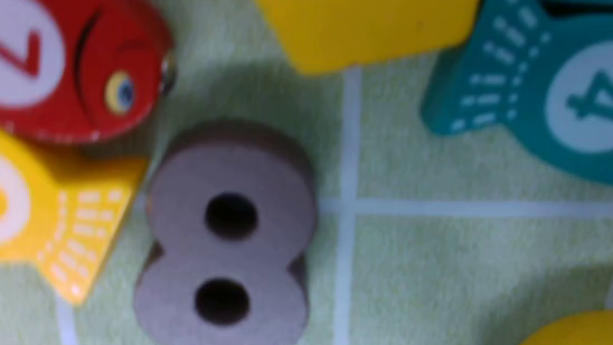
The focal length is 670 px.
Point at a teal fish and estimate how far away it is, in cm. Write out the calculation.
Pixel: (580, 96)
Opposite edges: (544, 160), (589, 13)
Span in pixels = √((589 − 544)² + (160 − 13)²) = 154 px
Real span ≈ 2.0 cm
Depth = focal length × real span / span in pixels = 670 × 2.0 / 154 = 8.7 cm
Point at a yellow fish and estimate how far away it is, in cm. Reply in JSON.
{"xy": [20, 213], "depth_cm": 9.5}
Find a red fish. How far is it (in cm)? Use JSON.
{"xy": [55, 44], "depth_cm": 8.6}
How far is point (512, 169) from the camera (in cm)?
10.7
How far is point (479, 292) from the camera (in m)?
0.12
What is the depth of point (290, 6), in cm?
8.5
